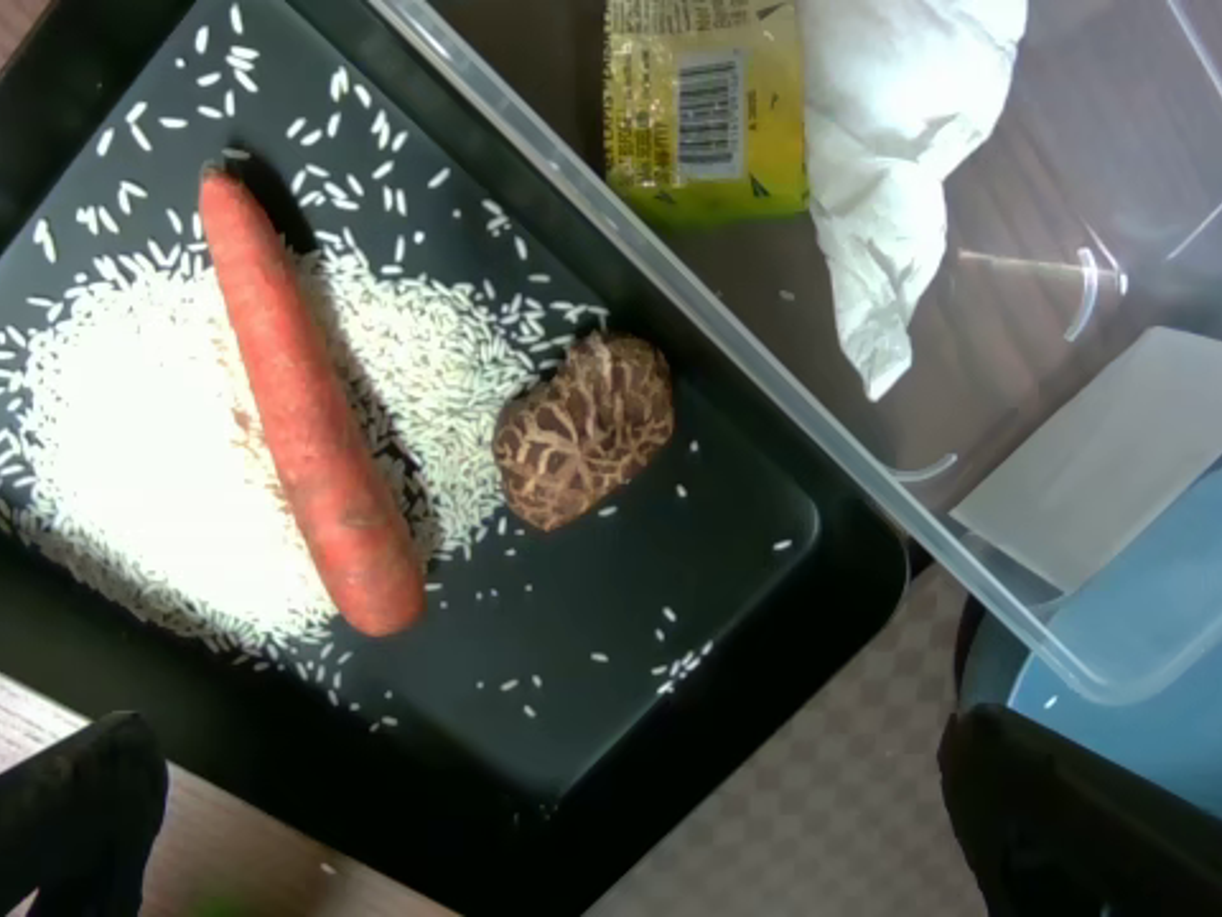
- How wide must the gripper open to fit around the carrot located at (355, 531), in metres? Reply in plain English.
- To fit around the carrot located at (355, 531), the fingers should spread 0.022 metres.
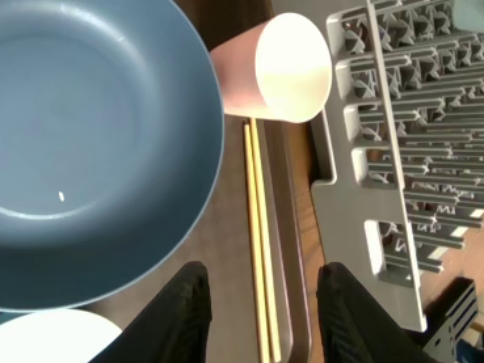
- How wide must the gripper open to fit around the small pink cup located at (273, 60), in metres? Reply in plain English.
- To fit around the small pink cup located at (273, 60), the fingers should spread 0.084 metres.
